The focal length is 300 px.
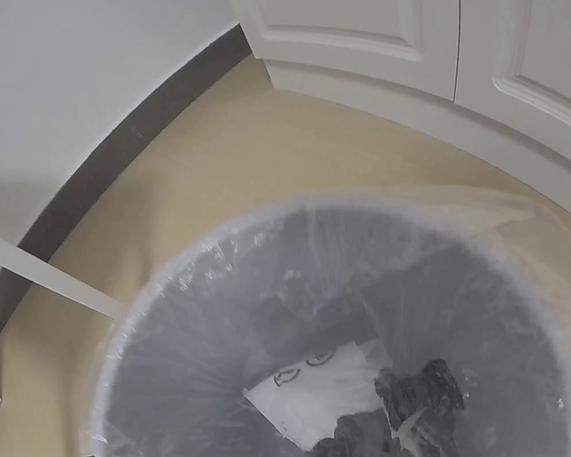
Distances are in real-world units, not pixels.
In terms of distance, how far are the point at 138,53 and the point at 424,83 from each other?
59.2 centimetres

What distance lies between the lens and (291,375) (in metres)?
0.198

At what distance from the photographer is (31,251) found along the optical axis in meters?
0.564

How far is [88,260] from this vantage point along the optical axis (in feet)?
1.824

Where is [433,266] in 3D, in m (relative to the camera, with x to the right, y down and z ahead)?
(0.071, 0.015, 0.137)

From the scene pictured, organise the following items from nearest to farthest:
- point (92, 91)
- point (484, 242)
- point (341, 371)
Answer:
point (484, 242) < point (341, 371) < point (92, 91)

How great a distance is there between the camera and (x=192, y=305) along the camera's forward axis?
0.156m

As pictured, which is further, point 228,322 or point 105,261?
point 105,261

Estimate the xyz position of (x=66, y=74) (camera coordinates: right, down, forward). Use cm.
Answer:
(-43.2, -35.8, 51.4)

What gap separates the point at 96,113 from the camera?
1.971ft

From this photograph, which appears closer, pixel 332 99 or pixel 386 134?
pixel 386 134

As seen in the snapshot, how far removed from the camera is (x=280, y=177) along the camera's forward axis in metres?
0.520

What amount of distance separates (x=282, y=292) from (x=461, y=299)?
0.096m

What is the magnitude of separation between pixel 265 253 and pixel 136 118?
2.265 feet

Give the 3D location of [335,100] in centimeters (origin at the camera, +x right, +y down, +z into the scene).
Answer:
(10.1, -25.3, 59.5)

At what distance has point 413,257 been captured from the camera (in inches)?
5.56

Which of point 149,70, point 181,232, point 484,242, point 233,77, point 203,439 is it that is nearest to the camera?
point 484,242

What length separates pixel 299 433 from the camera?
0.172 metres

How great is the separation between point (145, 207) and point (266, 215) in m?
0.516

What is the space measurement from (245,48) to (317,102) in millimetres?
368

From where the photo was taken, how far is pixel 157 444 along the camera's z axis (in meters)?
0.125

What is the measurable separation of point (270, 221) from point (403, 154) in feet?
1.315

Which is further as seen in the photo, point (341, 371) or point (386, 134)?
point (386, 134)
